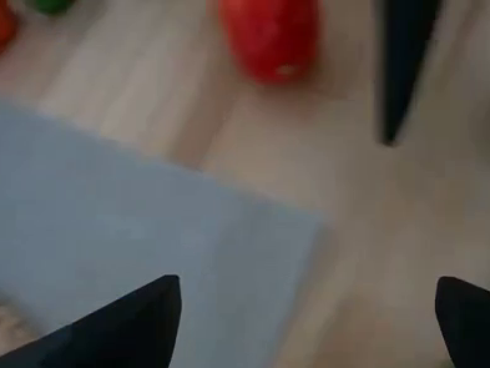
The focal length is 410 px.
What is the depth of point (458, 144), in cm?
23.0
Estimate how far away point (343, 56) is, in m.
0.260
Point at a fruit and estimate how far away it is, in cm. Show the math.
Pixel: (271, 25)
Endpoints: (228, 41), (317, 41)
Span in the image = 317 - 228 = 89 px
Real span ~ 5.3 cm
Distance = focal length * real span / span in the image = 410 * 5.3 / 89 = 24.4 cm
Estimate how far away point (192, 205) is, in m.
0.246
